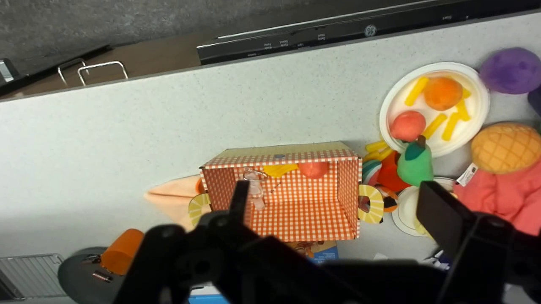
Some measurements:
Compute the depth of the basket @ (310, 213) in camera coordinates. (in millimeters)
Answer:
Around 624 mm.
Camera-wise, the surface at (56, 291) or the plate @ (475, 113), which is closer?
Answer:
The plate @ (475, 113).
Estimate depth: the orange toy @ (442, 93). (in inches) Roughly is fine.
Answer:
Around 19 in.
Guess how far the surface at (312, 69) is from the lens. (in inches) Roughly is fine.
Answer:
Around 21 in.
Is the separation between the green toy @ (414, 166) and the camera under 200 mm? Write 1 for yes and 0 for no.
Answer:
0
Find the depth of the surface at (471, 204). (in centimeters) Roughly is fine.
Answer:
Around 59 cm.
